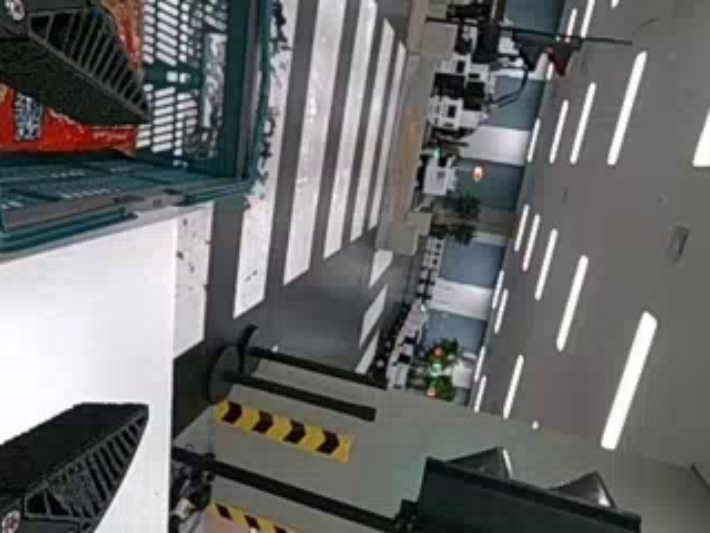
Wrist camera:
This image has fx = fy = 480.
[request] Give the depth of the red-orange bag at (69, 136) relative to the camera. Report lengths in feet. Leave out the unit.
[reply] 1.3
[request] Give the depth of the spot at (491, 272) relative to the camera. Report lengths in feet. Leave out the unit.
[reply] 46.8
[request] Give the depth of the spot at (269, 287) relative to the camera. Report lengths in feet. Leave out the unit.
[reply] 10.3
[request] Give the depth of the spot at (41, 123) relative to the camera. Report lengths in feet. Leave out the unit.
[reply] 1.2
